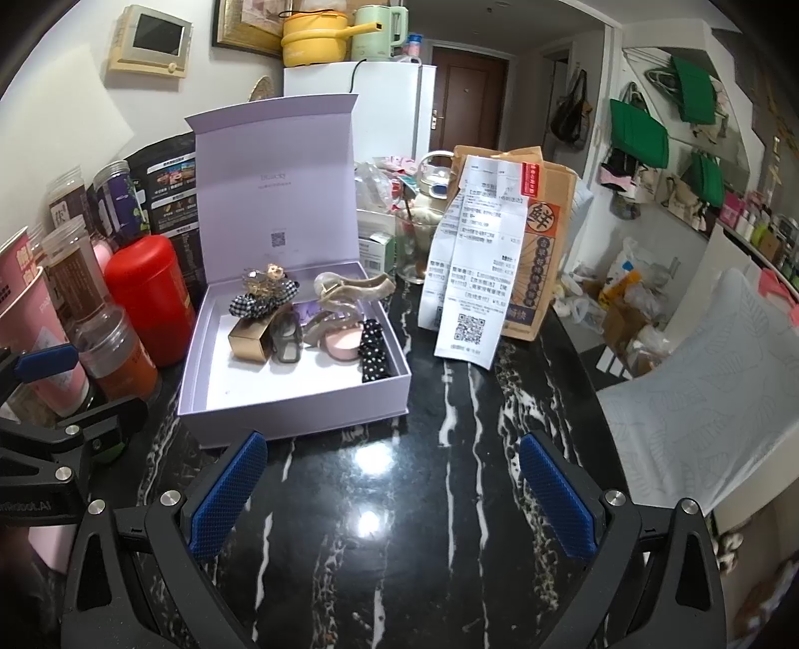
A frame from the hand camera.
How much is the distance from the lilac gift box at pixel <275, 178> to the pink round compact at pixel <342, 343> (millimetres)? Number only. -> 239
